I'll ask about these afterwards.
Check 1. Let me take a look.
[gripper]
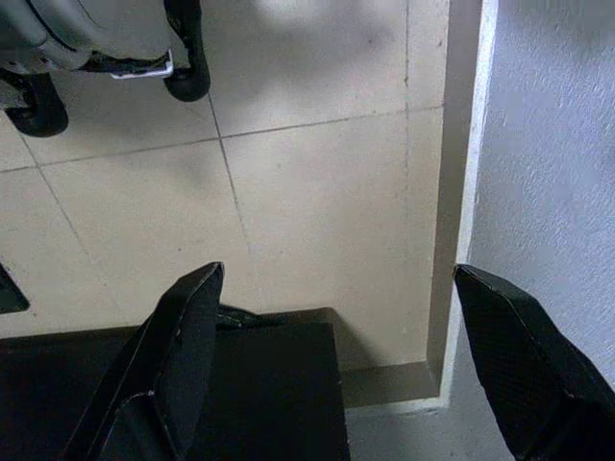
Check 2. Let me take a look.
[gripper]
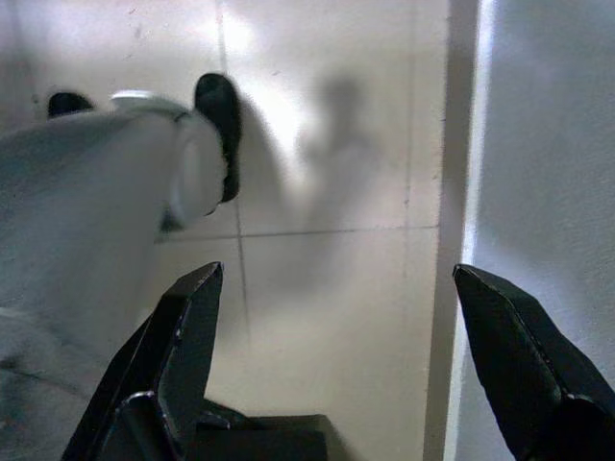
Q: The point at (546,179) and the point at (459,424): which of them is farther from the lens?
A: The point at (459,424).
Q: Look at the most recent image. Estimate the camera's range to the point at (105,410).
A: Around 2.6 inches.
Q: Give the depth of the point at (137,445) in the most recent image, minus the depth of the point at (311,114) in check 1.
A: -20.2 inches.
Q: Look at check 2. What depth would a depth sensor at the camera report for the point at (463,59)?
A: Around 21.7 inches.
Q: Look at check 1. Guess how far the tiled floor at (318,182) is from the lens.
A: Around 24.8 inches.
